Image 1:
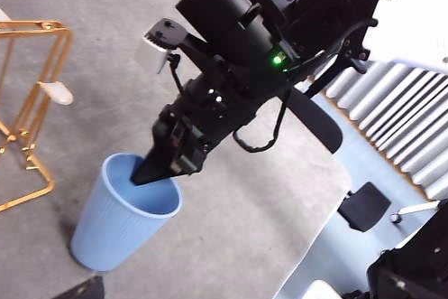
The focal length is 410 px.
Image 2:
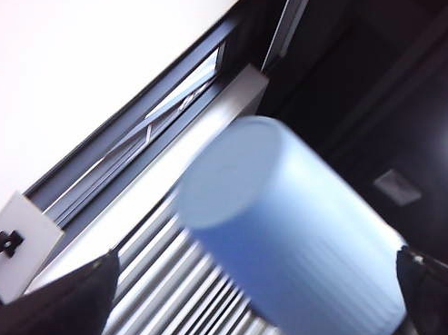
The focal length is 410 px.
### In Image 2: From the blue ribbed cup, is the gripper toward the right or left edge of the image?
left

